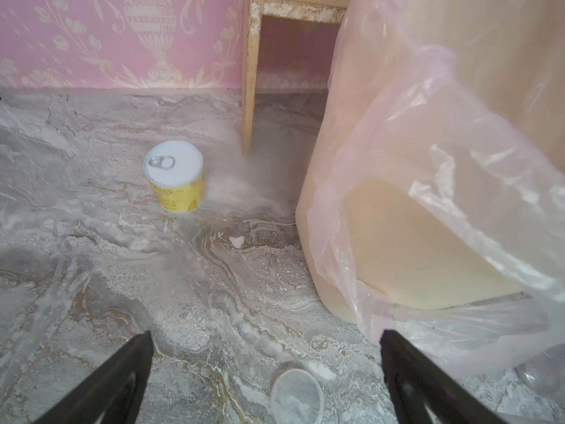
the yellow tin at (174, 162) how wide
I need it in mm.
66 millimeters.
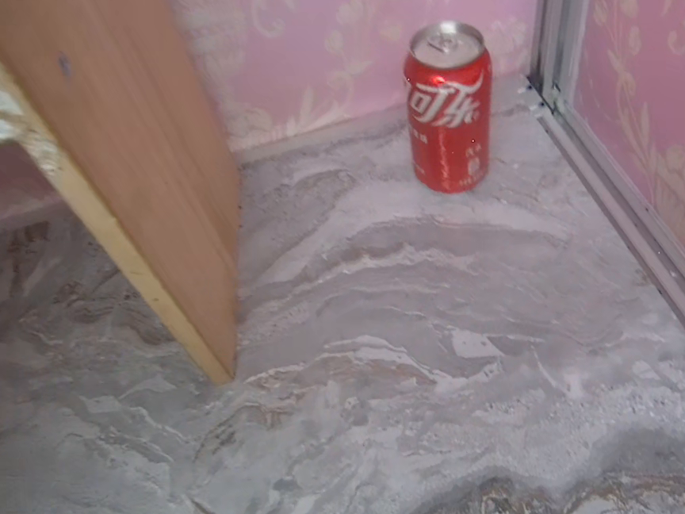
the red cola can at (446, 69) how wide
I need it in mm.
61 millimeters.
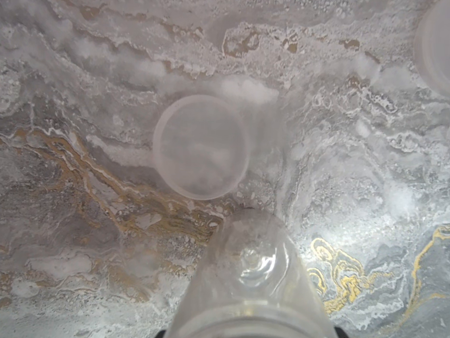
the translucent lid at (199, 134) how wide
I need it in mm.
57 millimeters.
